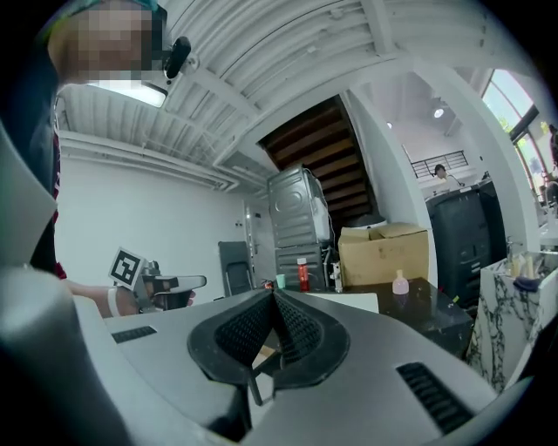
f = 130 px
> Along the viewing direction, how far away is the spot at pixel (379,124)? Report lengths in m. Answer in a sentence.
Relative to the camera, the spot at pixel (379,124) sits at a depth of 0.83 m.
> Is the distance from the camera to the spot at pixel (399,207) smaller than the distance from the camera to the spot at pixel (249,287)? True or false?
True.
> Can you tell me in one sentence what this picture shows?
A fisheye view past a gripper's dark jaws shows a bright, white-walled room with a beamed ceiling, a dark table holding a few items, and a person at the left holding a device with a square black-and-white marker.
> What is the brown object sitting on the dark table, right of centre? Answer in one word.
Box
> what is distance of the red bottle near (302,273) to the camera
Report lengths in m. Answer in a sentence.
The red bottle near (302,273) has a depth from the camera of 0.84 m.
